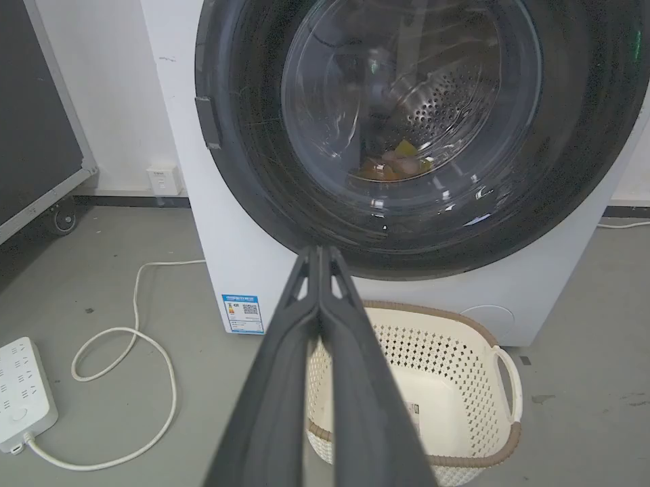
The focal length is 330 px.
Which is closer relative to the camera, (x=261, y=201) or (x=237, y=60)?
(x=237, y=60)

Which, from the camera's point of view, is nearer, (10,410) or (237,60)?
(237,60)

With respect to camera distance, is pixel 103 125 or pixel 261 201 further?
pixel 103 125

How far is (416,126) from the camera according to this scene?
0.447 m

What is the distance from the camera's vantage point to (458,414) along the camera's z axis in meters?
0.571

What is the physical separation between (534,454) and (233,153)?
656 millimetres

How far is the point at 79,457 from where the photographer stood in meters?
0.537

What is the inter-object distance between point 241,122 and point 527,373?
2.247 feet

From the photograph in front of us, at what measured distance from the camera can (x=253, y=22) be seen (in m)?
0.348

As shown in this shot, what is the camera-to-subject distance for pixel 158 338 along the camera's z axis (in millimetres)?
730

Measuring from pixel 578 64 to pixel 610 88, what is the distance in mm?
43

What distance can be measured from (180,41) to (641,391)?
95.2cm

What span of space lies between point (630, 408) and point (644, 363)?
0.428 ft

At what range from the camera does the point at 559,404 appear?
1.937 feet

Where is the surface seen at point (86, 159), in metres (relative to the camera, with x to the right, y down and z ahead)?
(-0.798, -0.282, 1.082)

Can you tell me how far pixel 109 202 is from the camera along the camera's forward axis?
3.983 feet

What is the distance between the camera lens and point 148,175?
1.140 m

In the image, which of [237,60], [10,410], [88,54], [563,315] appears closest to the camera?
[237,60]

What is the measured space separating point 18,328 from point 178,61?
2.590 ft

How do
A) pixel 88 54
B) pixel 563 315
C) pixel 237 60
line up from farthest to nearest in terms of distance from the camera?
pixel 88 54 → pixel 563 315 → pixel 237 60

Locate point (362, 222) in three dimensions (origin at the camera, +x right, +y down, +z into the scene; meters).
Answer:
(0.056, -0.030, 0.491)

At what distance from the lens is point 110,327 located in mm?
758

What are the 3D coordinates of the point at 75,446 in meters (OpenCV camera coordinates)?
(-0.427, 0.348, 0.553)
